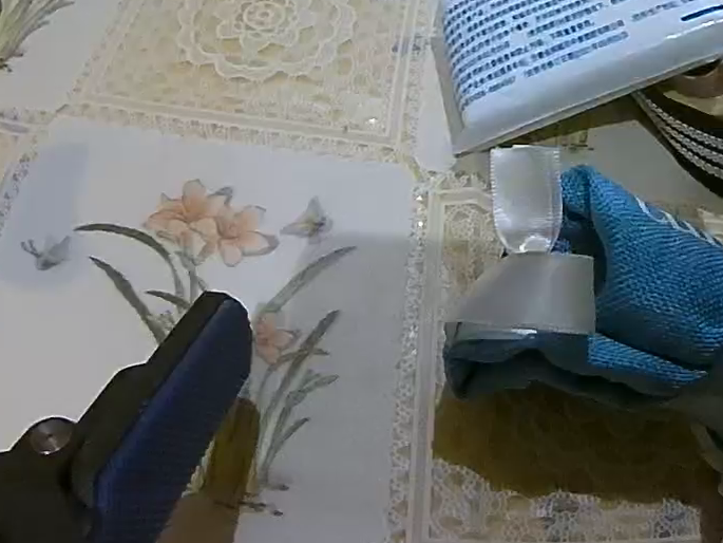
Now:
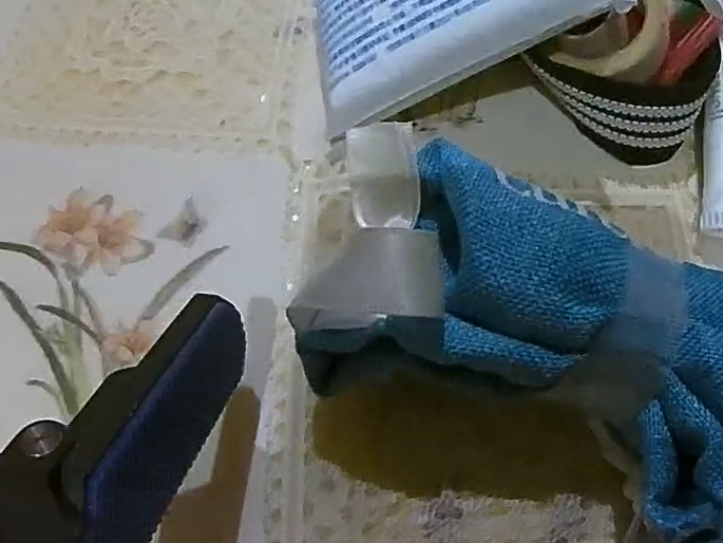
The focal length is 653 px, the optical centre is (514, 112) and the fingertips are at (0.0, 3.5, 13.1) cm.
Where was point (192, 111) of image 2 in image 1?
[313, 115]
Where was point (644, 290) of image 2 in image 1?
out of view
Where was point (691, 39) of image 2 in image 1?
out of view
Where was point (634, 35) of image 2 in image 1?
out of view
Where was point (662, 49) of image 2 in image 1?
out of view
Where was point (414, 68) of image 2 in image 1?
[547, 94]
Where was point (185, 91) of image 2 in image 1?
[304, 94]
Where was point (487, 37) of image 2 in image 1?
[618, 72]
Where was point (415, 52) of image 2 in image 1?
[550, 79]
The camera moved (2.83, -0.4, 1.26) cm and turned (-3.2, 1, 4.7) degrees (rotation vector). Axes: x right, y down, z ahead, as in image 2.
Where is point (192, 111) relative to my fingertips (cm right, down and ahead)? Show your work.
Same point in image 1: (313, 115)
Lens distortion: too large to triangulate
Estimated depth ≈ 16.2 cm
Right of the camera ≈ -8.8 cm
Down from the camera ≈ 0.0 cm
Offset = (right, down, depth) - fingertips = (-8.8, 0.0, 16.2) - (0.0, 3.5, 13.1) = (-8.8, -3.5, 3.1) cm
Between the fingers? no
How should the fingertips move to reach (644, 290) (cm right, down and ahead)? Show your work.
Same point in image 1: out of view, so can't triangulate
Estimated depth ≈ 11.1 cm
Right of the camera ≈ 2.3 cm
Down from the camera ≈ 3.2 cm
Offset = (right, down, depth) - fingertips = (2.3, 3.2, 11.1) - (0.0, 3.5, 13.1) = (2.3, -0.3, -2.0) cm
Between the fingers? maybe
